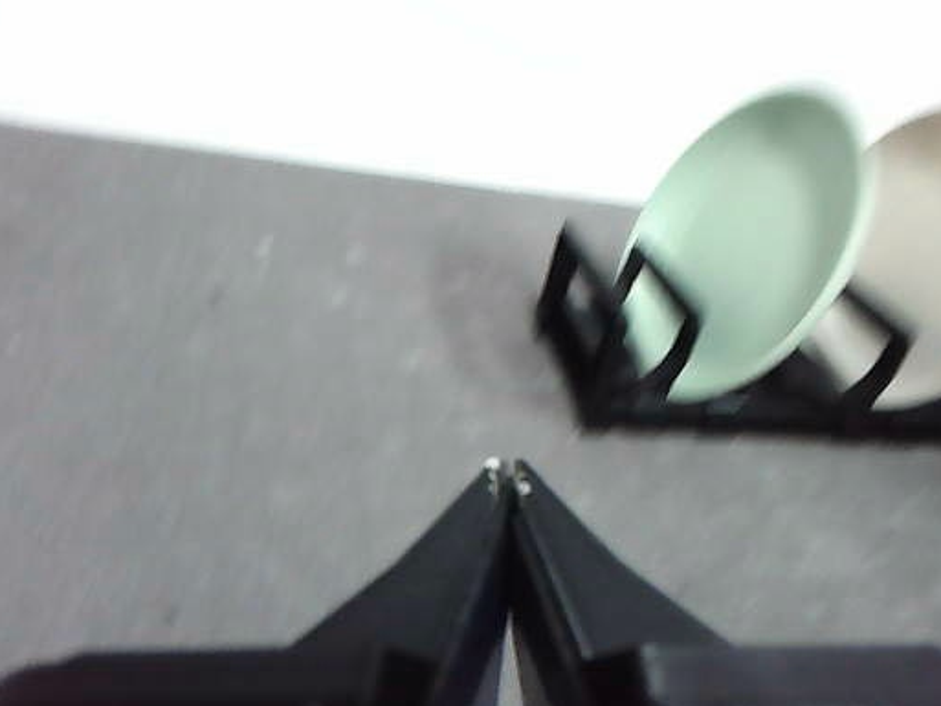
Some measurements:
Operator: Tell me how much farther the gripper must advance to line up with the green plate at (754, 233). Measure in inches. Round it.
Robot: 16 in.
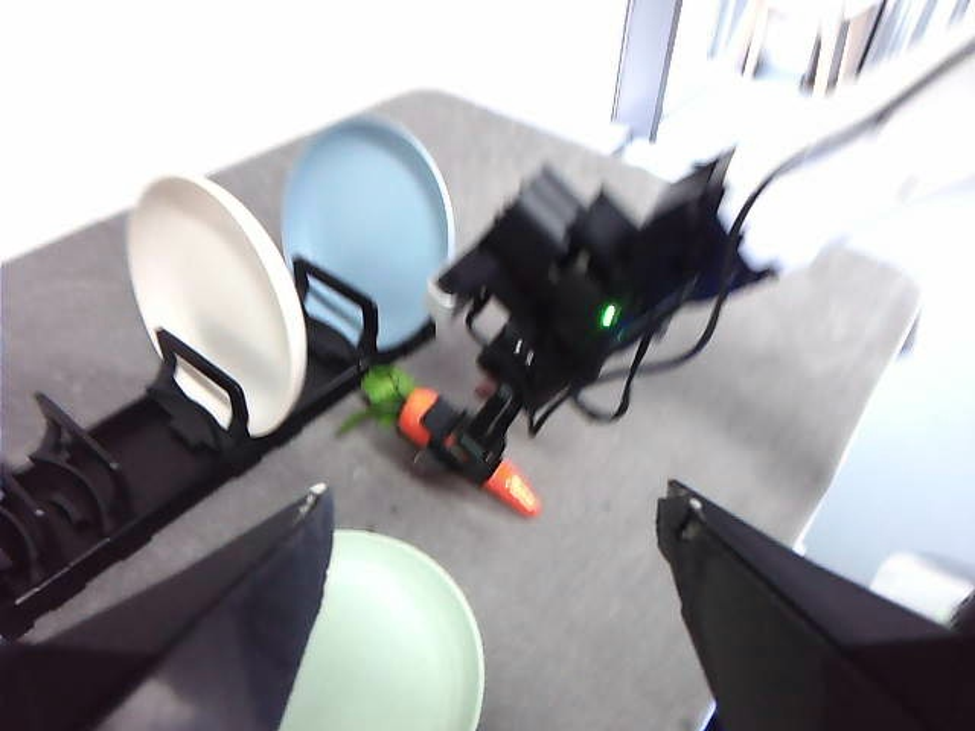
Operator: Tell me how much farther the gripper must advance to line up with the carrot at (511, 491). Measure in inches. Round it.
Robot: 14 in.
